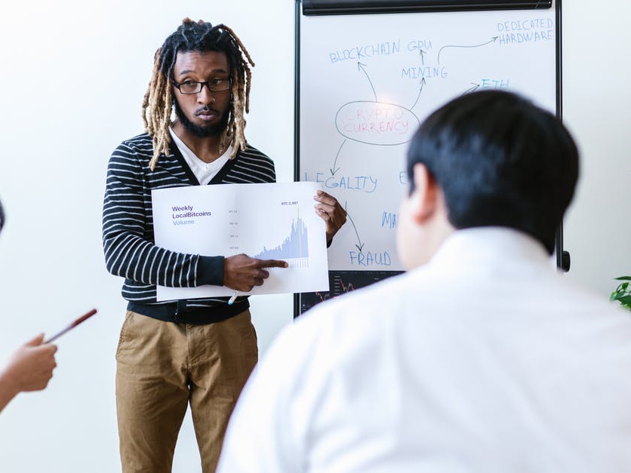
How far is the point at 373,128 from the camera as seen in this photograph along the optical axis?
7.16 ft

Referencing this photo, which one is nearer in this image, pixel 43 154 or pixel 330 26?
pixel 330 26

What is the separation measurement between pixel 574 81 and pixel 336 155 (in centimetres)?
92

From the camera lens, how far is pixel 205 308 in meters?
1.88

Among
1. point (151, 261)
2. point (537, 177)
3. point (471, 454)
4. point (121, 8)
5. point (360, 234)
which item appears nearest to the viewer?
point (471, 454)

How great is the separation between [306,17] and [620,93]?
1099mm

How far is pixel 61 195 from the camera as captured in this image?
2626 mm

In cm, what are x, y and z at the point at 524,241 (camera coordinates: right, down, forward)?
(21, 0, 76)

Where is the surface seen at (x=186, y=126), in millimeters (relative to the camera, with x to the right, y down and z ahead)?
(-341, -290, 1949)

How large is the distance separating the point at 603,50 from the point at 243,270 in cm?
152

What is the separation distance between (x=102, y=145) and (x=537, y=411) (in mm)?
2236

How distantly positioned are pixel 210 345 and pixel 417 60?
3.34 ft

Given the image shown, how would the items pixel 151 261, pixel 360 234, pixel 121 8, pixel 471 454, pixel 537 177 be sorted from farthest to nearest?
pixel 121 8 > pixel 360 234 > pixel 151 261 > pixel 537 177 > pixel 471 454

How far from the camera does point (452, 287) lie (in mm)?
694

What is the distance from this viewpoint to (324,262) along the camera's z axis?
6.28ft

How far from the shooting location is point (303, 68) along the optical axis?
219cm

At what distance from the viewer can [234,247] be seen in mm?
1876

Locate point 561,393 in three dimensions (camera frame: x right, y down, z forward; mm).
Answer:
(213, 136, 656)

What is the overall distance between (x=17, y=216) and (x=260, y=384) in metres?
2.20

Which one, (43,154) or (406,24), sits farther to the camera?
(43,154)

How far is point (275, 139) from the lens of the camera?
2553 mm

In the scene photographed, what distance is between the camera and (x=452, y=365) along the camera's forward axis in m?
0.66
